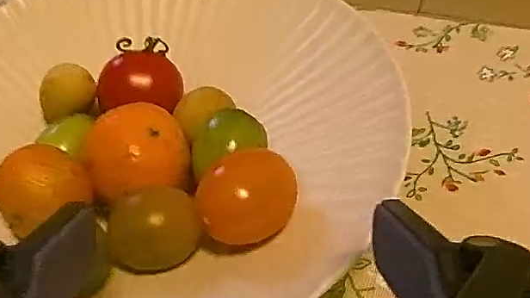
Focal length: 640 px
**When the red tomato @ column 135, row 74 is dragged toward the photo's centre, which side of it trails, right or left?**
left

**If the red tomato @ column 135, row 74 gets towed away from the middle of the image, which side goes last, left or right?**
right

